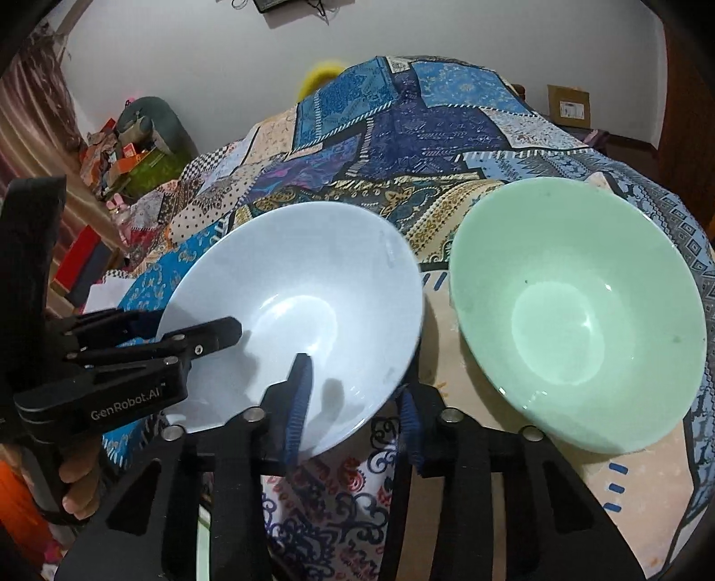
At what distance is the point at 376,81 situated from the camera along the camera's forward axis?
431mm

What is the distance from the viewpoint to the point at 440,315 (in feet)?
0.46

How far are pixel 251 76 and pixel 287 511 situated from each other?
159.2 centimetres

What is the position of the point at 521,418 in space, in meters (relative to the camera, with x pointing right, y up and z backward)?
(0.078, -0.055, -0.098)

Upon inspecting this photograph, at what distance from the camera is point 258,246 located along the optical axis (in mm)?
168

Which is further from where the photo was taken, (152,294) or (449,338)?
(152,294)

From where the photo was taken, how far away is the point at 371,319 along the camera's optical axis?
141 mm

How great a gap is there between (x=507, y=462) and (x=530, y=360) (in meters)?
0.07

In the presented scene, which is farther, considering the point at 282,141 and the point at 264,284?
the point at 282,141

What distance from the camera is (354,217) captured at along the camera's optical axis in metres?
0.14

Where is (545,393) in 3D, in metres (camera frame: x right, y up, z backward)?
(0.092, -0.045, -0.099)

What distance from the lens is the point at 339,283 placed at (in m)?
0.16

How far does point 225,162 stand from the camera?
58.3 cm

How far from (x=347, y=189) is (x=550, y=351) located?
240mm

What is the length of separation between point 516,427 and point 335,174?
0.996 ft

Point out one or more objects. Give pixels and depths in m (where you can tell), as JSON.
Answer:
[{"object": "cardboard box", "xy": [568, 103]}, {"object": "green bowl", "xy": [577, 309], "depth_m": 0.117}]

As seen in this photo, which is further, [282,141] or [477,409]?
[282,141]

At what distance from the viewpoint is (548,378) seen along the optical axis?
0.344 ft
